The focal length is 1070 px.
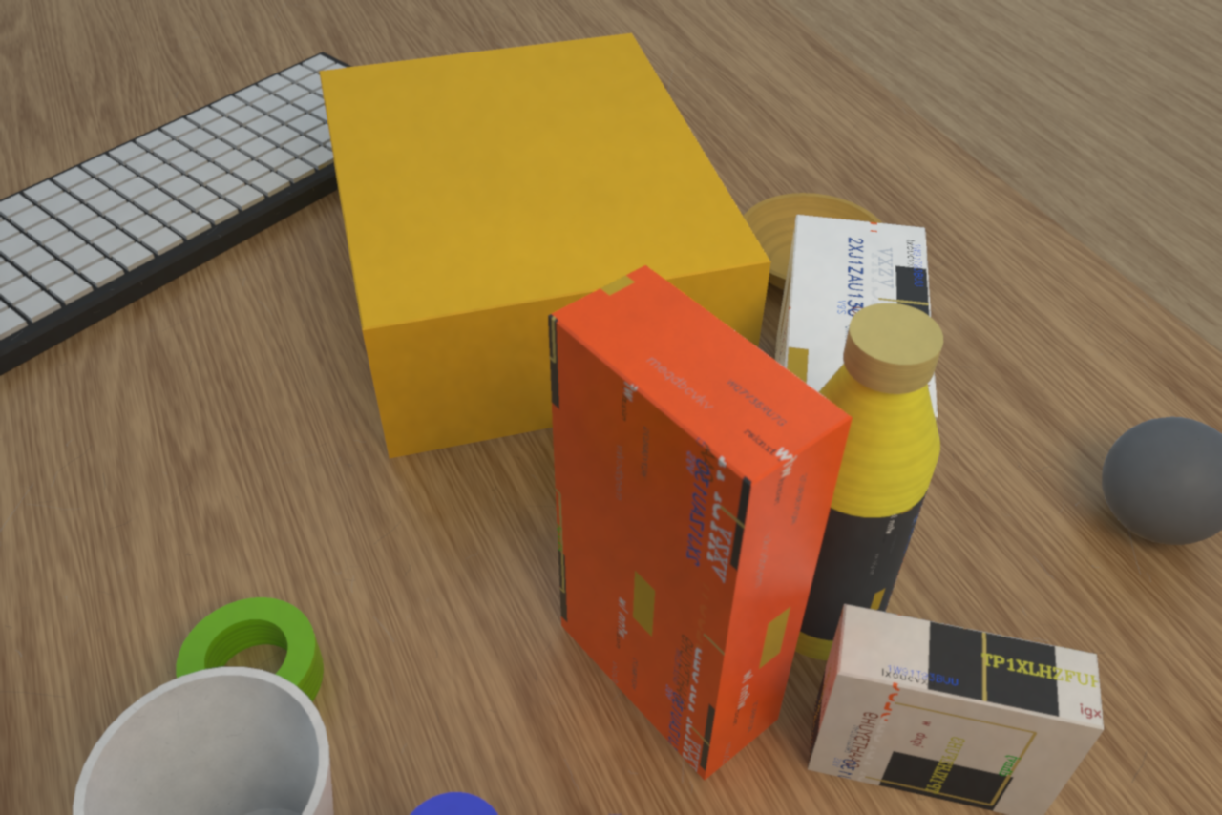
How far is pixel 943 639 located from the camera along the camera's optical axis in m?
0.366

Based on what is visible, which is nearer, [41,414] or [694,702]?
[694,702]

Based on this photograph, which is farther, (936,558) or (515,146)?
(515,146)

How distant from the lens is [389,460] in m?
0.516

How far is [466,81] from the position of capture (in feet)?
1.979

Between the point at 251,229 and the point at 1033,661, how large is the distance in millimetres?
488

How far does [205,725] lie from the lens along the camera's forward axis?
35.8 centimetres

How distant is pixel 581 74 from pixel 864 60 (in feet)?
5.937

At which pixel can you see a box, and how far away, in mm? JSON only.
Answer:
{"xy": [685, 509], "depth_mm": 315}

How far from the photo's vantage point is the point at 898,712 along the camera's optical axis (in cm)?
36.5

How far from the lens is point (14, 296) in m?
0.573

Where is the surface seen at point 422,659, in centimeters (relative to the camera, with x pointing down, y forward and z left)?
(10.4, 44.0, 7.8)

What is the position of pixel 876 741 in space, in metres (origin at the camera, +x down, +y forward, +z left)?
(0.120, 0.381, -0.095)

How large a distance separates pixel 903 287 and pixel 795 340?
0.211 ft

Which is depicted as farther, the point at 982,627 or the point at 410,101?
the point at 410,101

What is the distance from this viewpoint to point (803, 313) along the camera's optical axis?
0.470m

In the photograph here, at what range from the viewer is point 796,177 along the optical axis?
27.12 inches

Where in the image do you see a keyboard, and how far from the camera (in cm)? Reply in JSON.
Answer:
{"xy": [159, 207], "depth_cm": 63.4}

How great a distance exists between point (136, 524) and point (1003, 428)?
419mm
